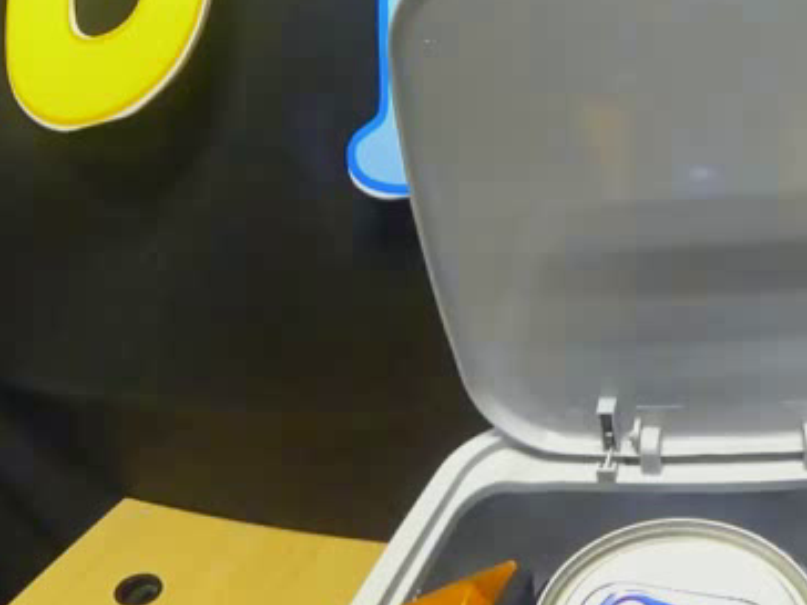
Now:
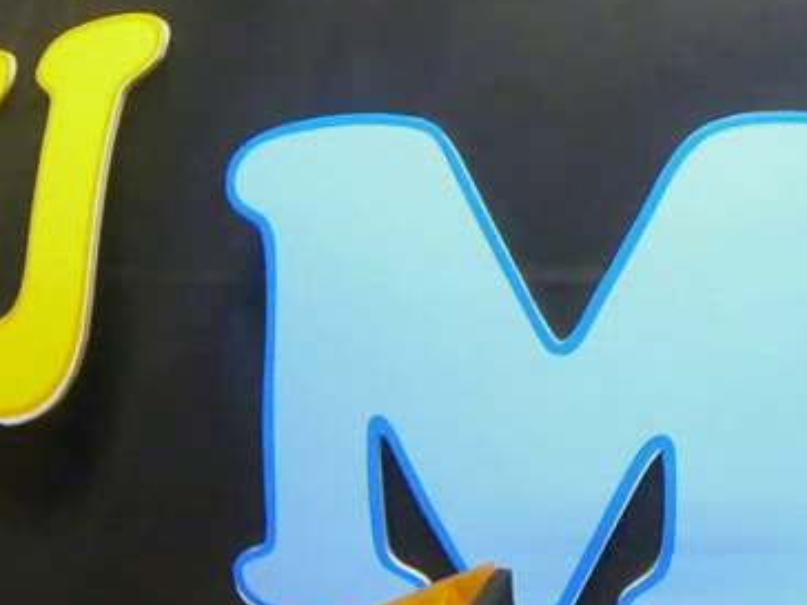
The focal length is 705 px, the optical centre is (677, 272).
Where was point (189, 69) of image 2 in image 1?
out of view
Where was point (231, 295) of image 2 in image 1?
out of view
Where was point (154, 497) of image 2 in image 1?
[269, 127]
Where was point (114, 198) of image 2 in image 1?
out of view
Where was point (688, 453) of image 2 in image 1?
out of view
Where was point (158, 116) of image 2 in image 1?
out of view
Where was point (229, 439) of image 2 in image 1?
[344, 45]
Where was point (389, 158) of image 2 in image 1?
out of view
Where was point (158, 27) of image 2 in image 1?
out of view
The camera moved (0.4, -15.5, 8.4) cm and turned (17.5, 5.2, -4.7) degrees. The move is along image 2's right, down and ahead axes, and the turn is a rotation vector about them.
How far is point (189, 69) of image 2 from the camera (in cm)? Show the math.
Same point in image 1: out of view, so can't triangulate
Estimated depth ≈ 31.9 cm
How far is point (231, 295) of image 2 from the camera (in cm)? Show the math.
Same point in image 1: out of view, so can't triangulate
Estimated depth ≈ 30.8 cm
